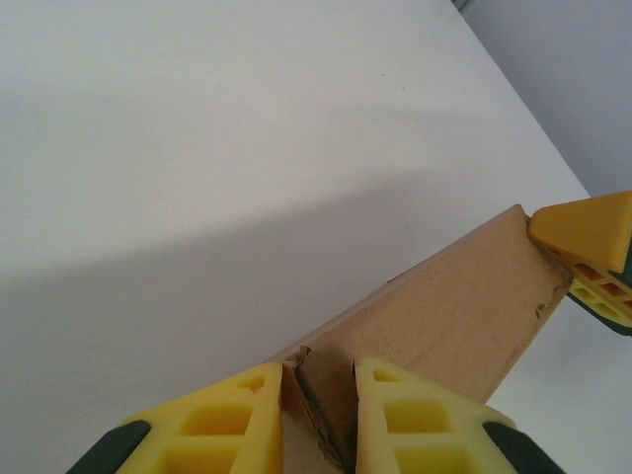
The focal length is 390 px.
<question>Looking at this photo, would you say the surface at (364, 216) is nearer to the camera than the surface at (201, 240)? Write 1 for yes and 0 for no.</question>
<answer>0</answer>
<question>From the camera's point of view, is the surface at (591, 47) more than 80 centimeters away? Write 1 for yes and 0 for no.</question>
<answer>0</answer>
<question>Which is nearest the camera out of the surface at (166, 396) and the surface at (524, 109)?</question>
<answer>The surface at (166, 396)</answer>
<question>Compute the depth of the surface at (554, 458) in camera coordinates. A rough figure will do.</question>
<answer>25 centimeters</answer>
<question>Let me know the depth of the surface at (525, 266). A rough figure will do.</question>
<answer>17 centimeters</answer>
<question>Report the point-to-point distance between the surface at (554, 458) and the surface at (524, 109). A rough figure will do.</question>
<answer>46 centimeters</answer>
